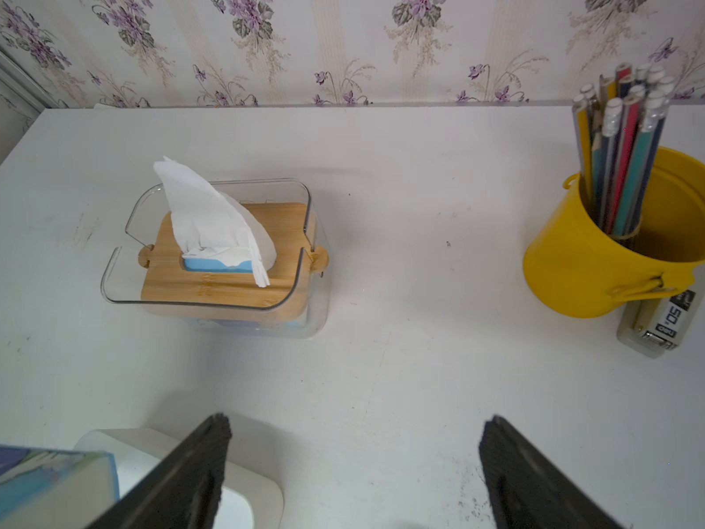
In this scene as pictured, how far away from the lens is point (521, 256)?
328 mm

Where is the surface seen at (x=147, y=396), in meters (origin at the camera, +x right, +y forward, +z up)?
(-0.224, 0.322, -0.135)

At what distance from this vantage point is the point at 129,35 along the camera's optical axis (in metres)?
0.485

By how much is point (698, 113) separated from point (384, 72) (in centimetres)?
40.5

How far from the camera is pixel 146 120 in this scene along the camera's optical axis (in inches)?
20.94

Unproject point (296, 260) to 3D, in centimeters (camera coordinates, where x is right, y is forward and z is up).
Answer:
(-5.1, 27.3, 0.4)

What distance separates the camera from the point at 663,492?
23.5 cm

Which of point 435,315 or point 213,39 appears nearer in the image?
point 435,315

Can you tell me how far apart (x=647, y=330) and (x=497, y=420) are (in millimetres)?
267

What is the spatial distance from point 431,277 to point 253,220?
0.647 feet

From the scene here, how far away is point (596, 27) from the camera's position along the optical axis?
14.62 inches

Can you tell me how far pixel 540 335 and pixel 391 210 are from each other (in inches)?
7.99

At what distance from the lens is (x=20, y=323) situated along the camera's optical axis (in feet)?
1.270

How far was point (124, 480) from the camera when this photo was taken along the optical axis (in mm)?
226

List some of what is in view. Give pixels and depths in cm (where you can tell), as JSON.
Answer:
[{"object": "stapler", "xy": [664, 320], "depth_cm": 25.3}, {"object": "clear tissue holder", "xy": [217, 256]}]

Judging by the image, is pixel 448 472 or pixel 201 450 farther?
pixel 448 472

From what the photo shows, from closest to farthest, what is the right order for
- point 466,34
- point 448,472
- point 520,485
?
point 520,485
point 448,472
point 466,34

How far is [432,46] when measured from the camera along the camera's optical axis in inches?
16.38
